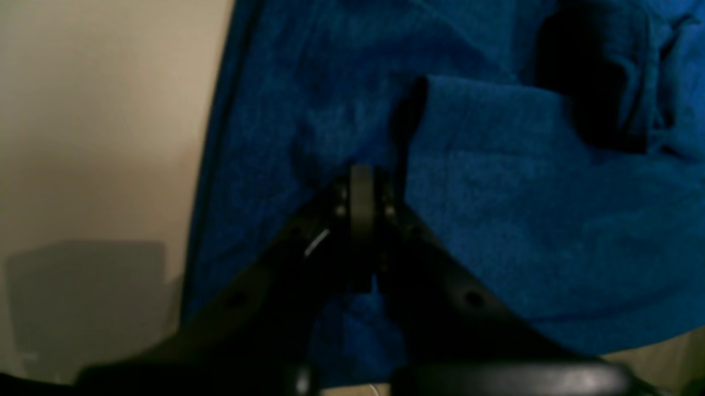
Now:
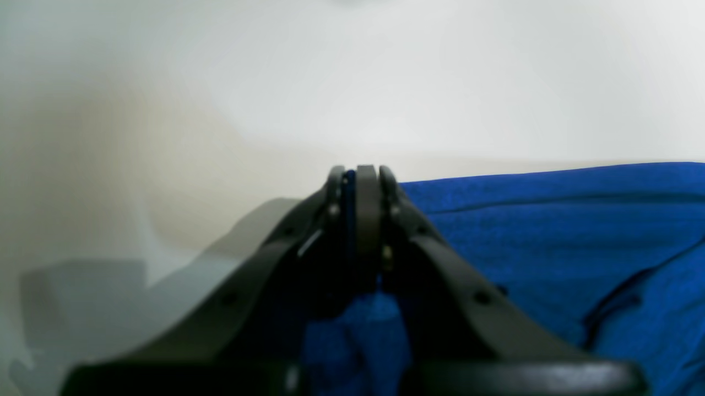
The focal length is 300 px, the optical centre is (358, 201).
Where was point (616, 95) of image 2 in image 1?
out of view
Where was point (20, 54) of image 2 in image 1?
out of view
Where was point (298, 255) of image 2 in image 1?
on the gripper
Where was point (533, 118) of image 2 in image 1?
out of view
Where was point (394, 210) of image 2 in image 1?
on the gripper
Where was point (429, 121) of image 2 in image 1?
out of view
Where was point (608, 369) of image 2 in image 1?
on the gripper
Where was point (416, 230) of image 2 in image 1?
on the gripper
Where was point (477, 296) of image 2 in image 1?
on the gripper
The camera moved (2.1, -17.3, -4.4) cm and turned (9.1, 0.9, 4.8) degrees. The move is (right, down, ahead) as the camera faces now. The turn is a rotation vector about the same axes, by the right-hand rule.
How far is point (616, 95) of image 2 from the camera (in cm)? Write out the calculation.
Match in image 1: out of view, so can't triangulate
Depth by eye ≈ 20.6 cm
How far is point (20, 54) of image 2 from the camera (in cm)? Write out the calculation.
Match in image 1: out of view, so can't triangulate
Depth by eye ≈ 13.1 cm
